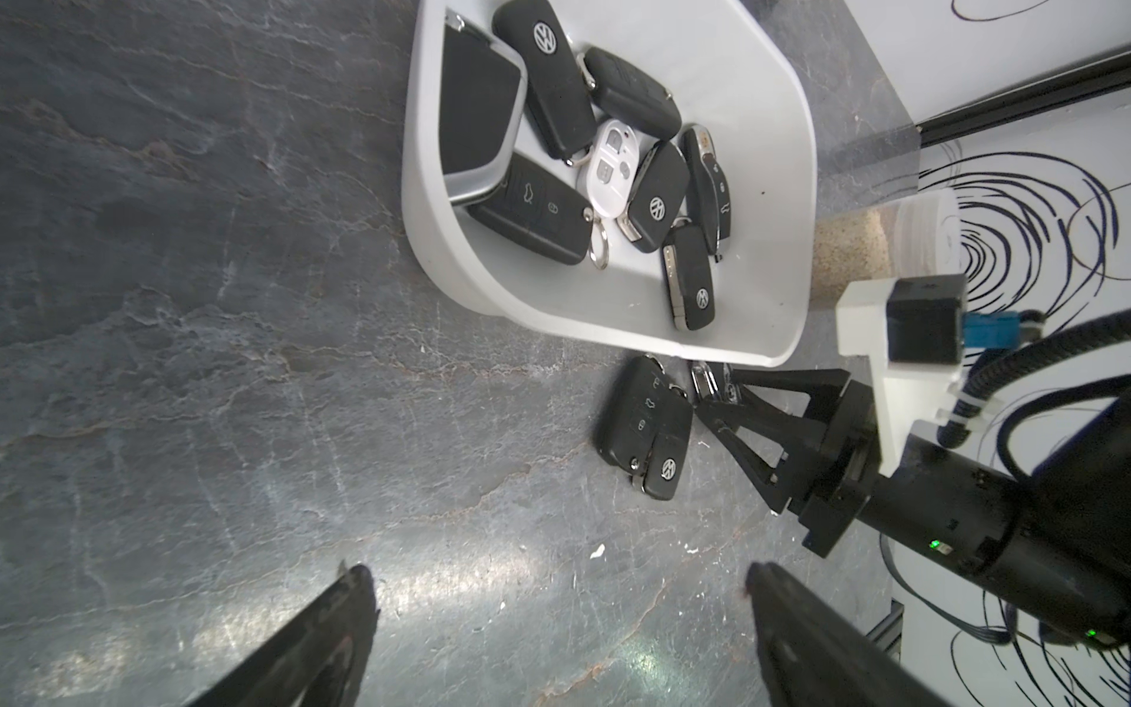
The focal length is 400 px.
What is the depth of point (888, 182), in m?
0.546
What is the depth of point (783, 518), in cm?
37.8
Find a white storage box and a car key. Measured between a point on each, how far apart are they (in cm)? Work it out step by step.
White storage box: at (701, 45), depth ≈ 21.3 cm
Car key: at (657, 195), depth ≈ 23.6 cm
Difference across the image ≈ 7.0 cm
Depth difference = 23.6 − 21.3 = 2.3 cm
Distance = √(difference across the image² + depth difference²) = √(7.0² + 2.3²) = 7.4 cm
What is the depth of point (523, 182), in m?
0.178
